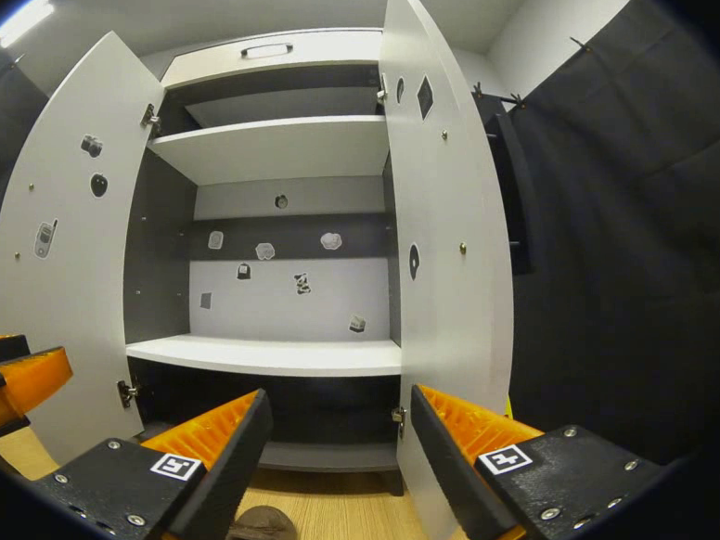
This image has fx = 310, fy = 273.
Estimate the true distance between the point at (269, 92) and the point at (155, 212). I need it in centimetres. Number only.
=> 38.0
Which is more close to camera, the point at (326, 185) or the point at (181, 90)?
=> point at (181, 90)
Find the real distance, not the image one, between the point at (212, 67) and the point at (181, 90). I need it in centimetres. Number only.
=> 8.8
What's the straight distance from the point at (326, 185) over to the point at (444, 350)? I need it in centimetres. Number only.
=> 58.6
